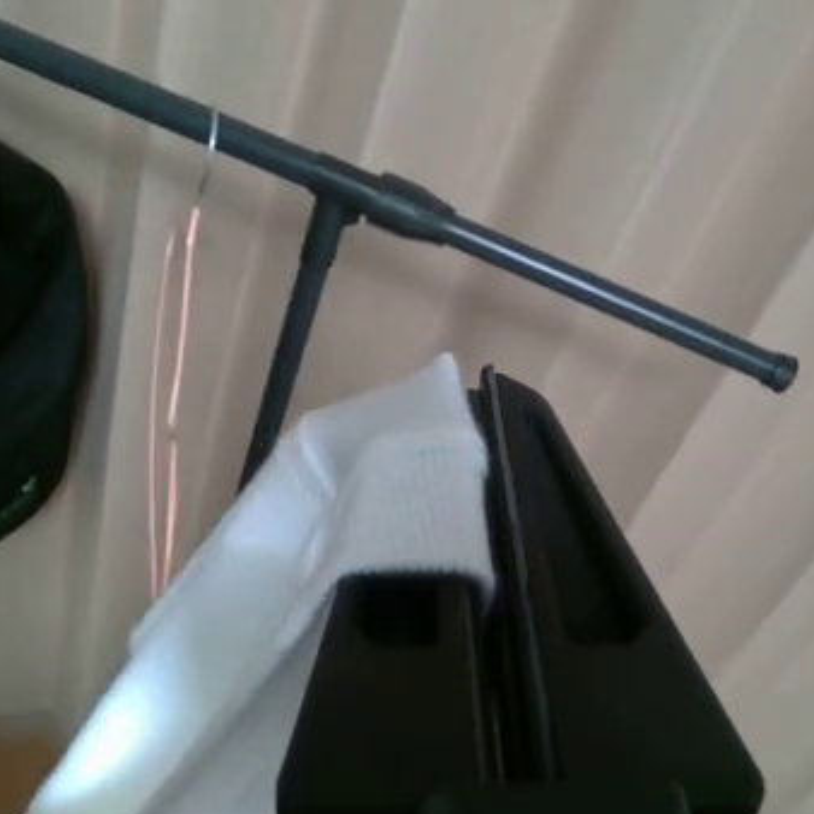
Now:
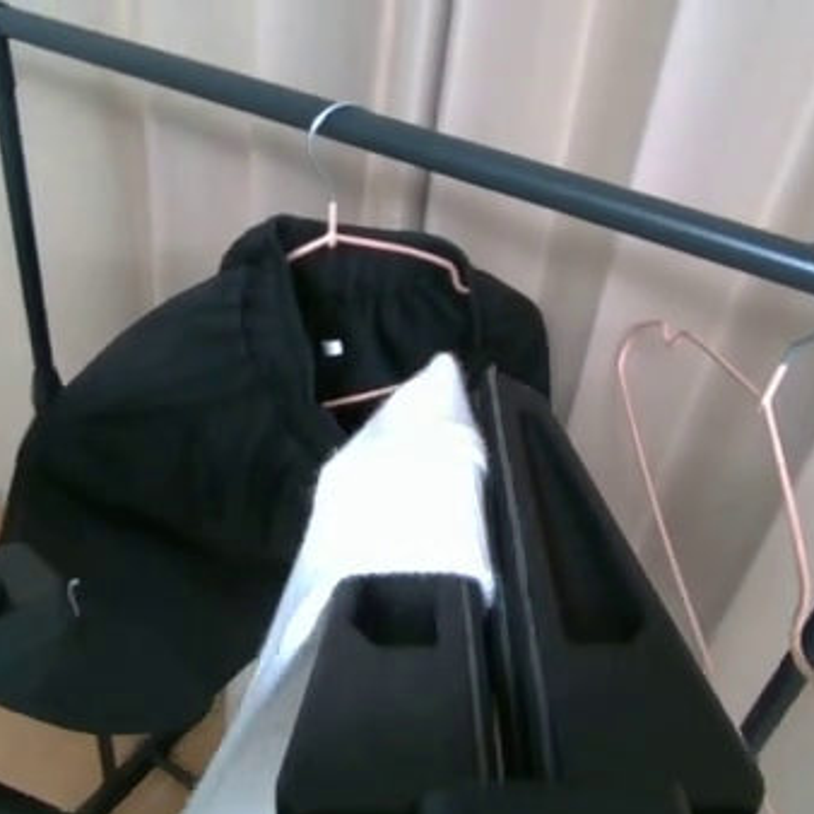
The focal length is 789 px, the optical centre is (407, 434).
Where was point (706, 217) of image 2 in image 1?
[122, 75]
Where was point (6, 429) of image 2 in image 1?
out of view
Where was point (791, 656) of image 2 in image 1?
[242, 467]
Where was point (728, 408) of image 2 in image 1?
[262, 296]
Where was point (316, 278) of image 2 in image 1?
out of view
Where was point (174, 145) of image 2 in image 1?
out of view
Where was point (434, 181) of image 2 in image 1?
out of view
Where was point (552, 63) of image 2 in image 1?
out of view
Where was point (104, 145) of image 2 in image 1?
out of view
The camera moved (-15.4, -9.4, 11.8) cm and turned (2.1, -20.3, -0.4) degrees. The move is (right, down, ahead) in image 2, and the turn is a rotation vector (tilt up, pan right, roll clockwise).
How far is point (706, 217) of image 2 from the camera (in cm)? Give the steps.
In image 1: (122, 75)
Lens distortion: small
Without the rotation = (122, 75) rotated by (-2.1, 20.3, 0.4) degrees = (417, 128)
Parallax in x = 417 - 706 = -289 px
Pixels from centre = 417 - 407 = 10 px
Depth = (focal length × move right - pixels from centre × move ahead) / parallax = (789 × (-15.4) - 10 × 11.8) / (-289) = (-12150.6 - 118) / (-289) = -12268.6 / (-289) = 42.5 cm
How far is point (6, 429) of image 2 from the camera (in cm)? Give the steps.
In image 1: out of view, so can't triangulate
Estimated depth ≈ 156.3 cm
